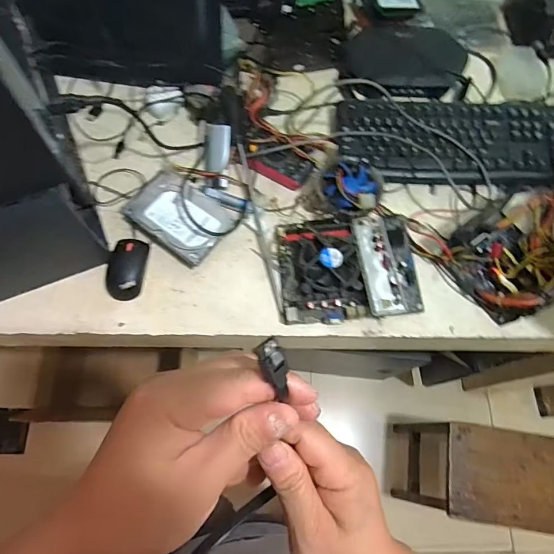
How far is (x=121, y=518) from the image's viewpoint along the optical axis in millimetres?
181

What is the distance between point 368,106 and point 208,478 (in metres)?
0.667

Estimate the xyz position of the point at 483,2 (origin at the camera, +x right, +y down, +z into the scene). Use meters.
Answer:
(0.388, -0.516, 0.773)

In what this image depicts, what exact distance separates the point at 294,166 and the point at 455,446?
74.2 centimetres

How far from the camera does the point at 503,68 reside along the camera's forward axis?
29.68 inches

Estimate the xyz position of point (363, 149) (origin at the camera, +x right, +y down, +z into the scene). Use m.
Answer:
(0.144, -0.212, 0.684)

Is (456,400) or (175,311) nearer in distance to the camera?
(175,311)

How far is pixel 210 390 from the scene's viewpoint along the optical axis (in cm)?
19.4

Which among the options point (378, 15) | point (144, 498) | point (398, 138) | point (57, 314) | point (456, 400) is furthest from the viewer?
point (456, 400)

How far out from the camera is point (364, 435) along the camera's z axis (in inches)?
53.31

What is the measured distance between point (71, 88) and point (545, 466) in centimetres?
124.6

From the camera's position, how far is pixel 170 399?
0.189 metres

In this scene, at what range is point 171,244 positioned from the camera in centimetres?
61.2

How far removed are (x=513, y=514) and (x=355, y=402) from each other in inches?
22.18

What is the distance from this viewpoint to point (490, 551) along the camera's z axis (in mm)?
1241

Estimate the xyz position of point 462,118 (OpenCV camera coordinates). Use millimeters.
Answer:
(308, -263, 685)

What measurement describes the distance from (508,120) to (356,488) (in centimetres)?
68.4

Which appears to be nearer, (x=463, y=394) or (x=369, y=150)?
(x=369, y=150)

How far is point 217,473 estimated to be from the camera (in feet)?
0.620

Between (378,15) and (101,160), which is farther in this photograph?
(378,15)

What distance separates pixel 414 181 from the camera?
2.294ft

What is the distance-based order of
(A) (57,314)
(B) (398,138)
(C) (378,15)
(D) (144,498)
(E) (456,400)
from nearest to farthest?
(D) (144,498)
(A) (57,314)
(B) (398,138)
(C) (378,15)
(E) (456,400)

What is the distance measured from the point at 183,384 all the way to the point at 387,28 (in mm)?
805
